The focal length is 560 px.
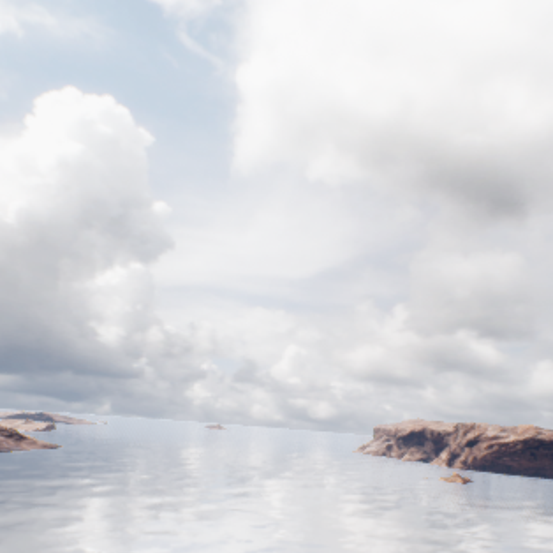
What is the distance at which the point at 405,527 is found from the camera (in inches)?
2701

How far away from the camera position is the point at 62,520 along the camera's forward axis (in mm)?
59031

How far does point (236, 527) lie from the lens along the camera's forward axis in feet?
202

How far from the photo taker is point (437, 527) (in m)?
70.1

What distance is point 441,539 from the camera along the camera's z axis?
6265cm

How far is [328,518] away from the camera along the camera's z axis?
2802 inches

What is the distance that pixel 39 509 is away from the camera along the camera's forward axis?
63.7 m

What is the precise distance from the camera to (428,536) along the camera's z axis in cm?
6419
